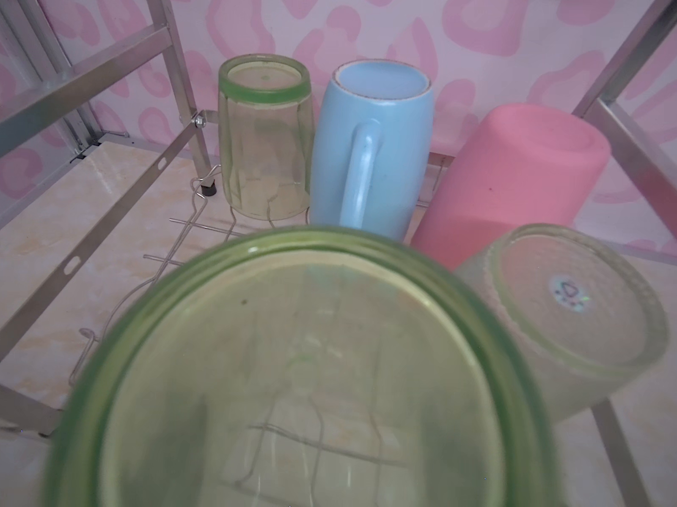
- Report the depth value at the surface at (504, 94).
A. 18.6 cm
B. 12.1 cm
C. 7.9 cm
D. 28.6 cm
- D
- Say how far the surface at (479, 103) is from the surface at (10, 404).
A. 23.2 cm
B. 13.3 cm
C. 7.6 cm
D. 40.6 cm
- D
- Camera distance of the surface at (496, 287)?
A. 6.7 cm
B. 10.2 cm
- B
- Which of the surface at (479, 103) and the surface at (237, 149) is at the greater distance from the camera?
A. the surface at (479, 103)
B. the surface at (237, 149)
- A
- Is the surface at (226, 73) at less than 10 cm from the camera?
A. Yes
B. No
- B
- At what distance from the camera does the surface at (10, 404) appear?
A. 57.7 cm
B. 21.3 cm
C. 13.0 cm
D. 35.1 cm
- C
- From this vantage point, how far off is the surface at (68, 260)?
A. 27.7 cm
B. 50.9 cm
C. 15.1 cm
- C
